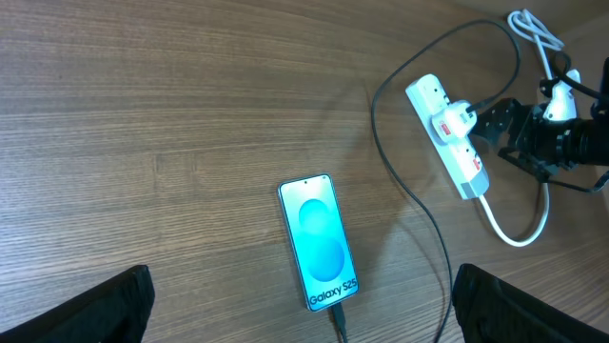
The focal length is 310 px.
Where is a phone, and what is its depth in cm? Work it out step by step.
Position in the image: (307, 194)
Edge pixels: (303, 178), (335, 303)
Size in pixels = √((335 − 303)² + (303 − 178)²) = 129 px
Real size ≈ 14.6 cm
Depth = focal length × real size ÷ size in pixels = 310 × 14.6 ÷ 129 = 35.1 cm
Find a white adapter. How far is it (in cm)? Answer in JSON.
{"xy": [447, 120], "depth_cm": 43.9}
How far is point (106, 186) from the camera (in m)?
0.28
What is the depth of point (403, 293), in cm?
40.6
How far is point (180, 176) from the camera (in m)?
0.31
